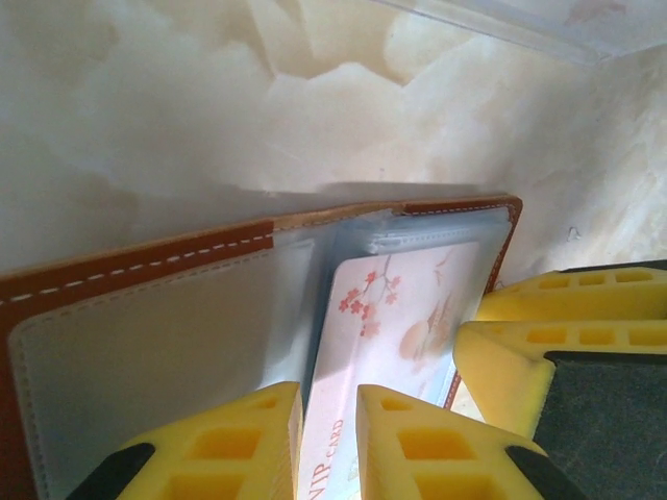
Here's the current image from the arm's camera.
> What is the range offset of the surface at <443, 365> behind the surface at <587, 366>?
1.9 in
> What is the range offset of the surface at <476, 359> behind the marbled tabletop at <156, 103>?
2.3 in
> camera to the surface at <216, 145> distance pls
3.0 in
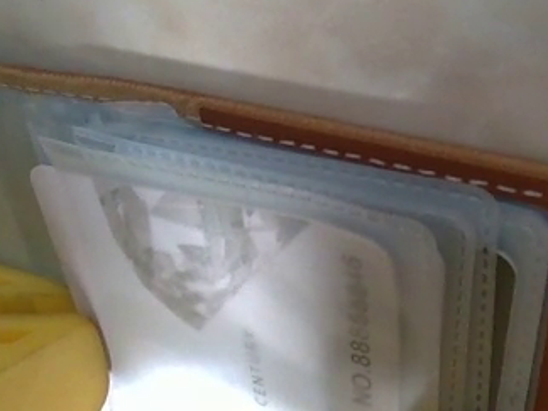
> What is the range offset of the surface at <21, 259> behind the card at <283, 317>?
1.1 in
> camera to the surface at <489, 320> distance pls
2.9 in
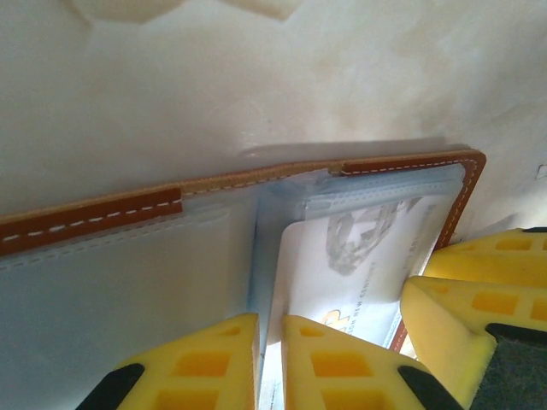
> camera to the surface at <457, 194> distance pls
4.1 in
